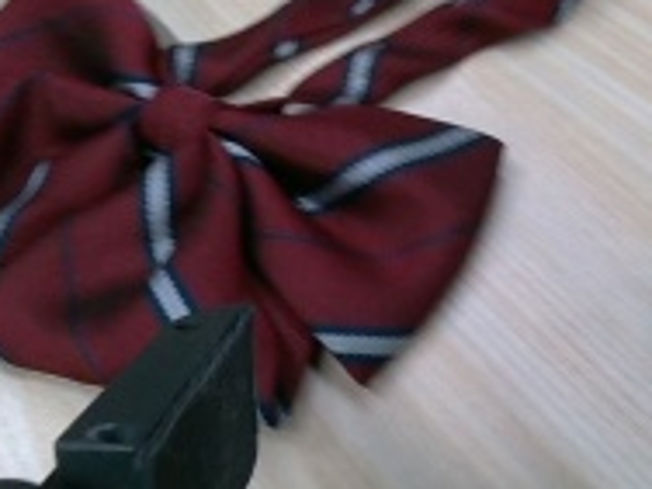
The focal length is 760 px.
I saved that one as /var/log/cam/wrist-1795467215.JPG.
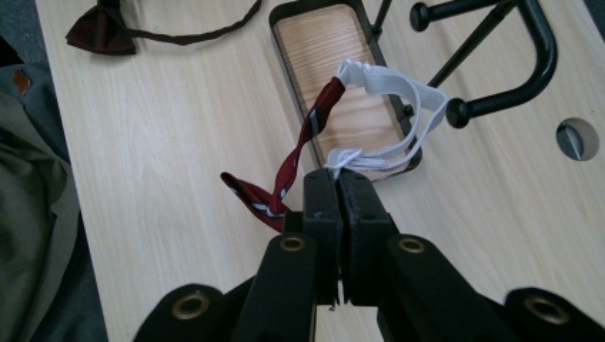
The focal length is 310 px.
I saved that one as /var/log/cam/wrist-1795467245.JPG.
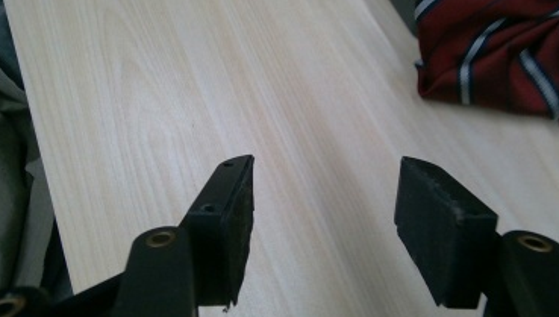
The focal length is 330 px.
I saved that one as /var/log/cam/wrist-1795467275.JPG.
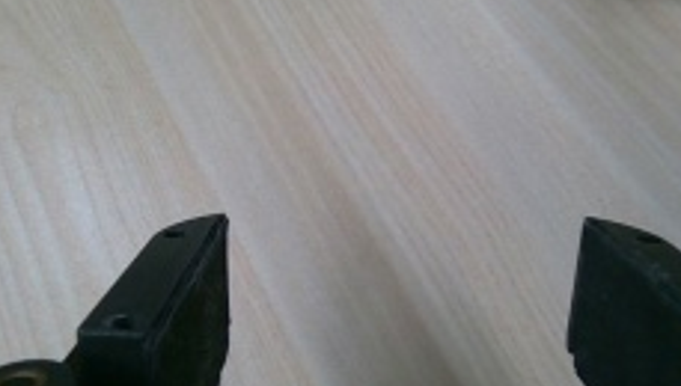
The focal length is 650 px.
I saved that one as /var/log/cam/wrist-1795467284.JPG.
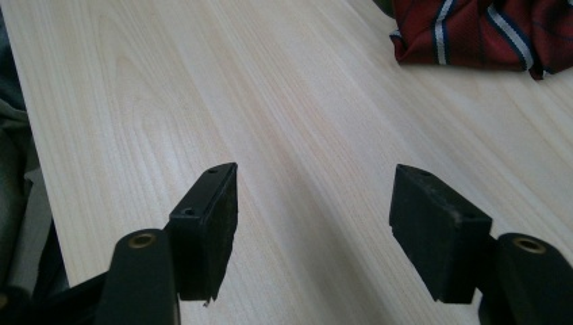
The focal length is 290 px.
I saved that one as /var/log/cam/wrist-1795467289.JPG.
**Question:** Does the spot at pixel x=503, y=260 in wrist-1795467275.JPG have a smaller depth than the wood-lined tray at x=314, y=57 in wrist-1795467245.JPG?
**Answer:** Yes

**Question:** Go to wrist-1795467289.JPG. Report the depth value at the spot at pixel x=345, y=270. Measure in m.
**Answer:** 0.141

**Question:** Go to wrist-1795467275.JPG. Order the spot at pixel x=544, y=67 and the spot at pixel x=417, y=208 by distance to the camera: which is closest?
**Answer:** spot at pixel x=417, y=208

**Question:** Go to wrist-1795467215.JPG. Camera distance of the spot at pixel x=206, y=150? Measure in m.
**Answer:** 0.158

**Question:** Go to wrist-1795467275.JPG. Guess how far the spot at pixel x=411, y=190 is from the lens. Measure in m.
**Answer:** 0.091

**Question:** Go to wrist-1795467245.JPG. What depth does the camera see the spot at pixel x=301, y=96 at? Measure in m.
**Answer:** 0.318

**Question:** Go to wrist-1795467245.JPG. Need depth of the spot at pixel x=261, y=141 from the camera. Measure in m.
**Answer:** 0.317

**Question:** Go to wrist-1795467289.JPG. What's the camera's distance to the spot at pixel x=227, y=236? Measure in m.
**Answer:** 0.091

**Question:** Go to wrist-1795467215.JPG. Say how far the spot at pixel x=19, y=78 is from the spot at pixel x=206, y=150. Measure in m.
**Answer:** 0.043

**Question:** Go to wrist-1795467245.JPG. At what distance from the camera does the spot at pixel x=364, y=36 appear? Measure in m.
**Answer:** 0.329

